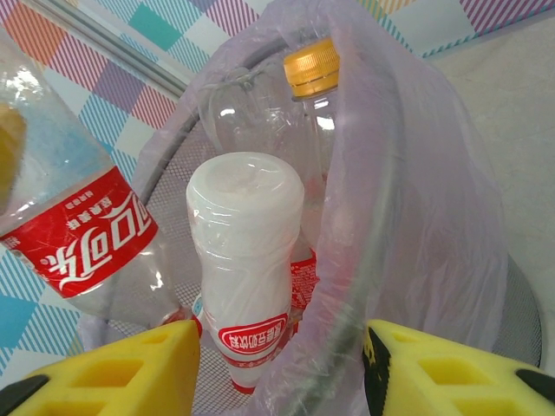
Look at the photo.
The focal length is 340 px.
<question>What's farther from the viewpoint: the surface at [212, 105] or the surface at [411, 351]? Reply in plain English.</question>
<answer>It's the surface at [212, 105].</answer>
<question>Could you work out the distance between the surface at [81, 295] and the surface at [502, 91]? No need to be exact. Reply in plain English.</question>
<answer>Around 467mm, point to point.</answer>
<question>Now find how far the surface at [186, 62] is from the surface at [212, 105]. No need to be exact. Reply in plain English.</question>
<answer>Approximately 574mm.</answer>
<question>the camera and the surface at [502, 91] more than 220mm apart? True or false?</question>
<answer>true</answer>
